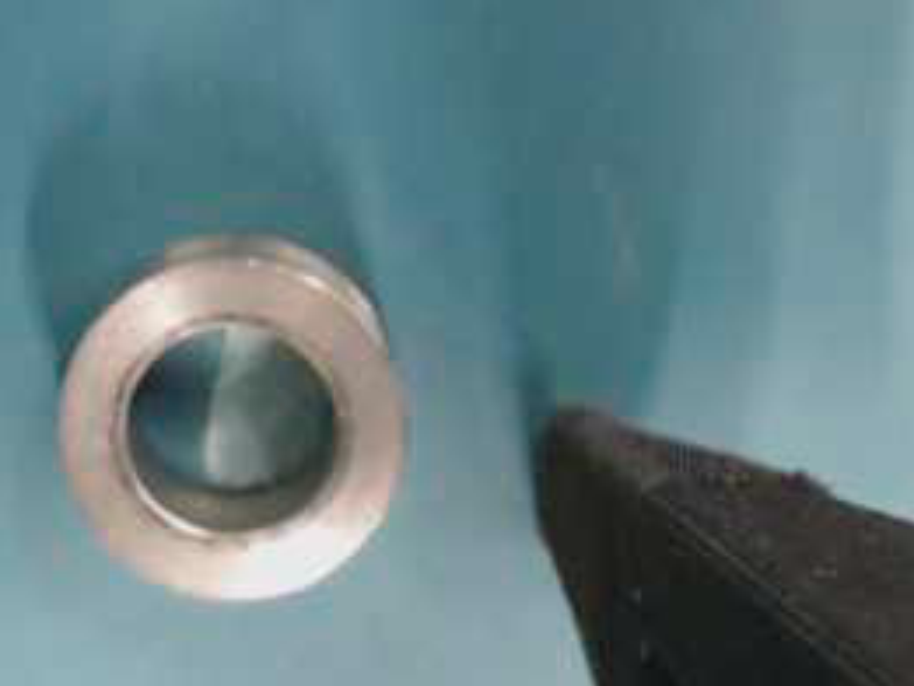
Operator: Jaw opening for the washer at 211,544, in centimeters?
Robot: Roughly 2.0 centimeters.
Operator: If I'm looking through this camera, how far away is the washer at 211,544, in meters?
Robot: Looks like 0.128 meters.
